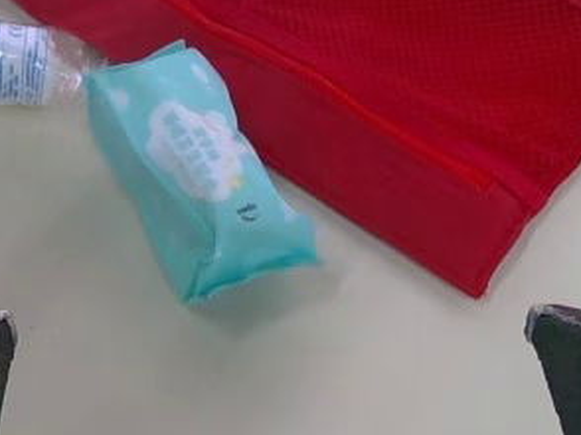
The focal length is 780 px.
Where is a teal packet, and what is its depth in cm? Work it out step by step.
Location: (218, 220)
Edges: (135, 203), (250, 145)
Span in pixels = sqrt((250 - 135)^2 + (203 - 145)^2) = 129 px
Real span: about 4.1 cm
Distance = focal length * real span / span in pixels = 780 * 4.1 / 129 = 24.8 cm
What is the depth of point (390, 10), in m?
0.324
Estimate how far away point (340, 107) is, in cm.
28.8
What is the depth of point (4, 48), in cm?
27.5
